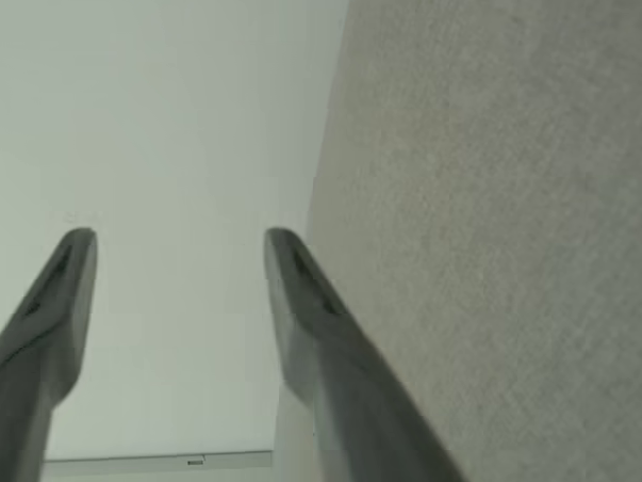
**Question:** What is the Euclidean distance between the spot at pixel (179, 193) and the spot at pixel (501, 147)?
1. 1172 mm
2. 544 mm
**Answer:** 2

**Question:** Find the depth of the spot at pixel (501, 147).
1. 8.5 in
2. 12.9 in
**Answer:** 1

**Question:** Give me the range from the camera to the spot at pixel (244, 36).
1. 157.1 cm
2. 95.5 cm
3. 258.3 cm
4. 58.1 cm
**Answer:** 4

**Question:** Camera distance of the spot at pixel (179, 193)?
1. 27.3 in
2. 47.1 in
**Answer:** 1

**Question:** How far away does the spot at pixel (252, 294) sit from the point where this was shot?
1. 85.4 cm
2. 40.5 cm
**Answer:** 1

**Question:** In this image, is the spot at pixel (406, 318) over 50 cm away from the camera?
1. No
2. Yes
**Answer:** 1

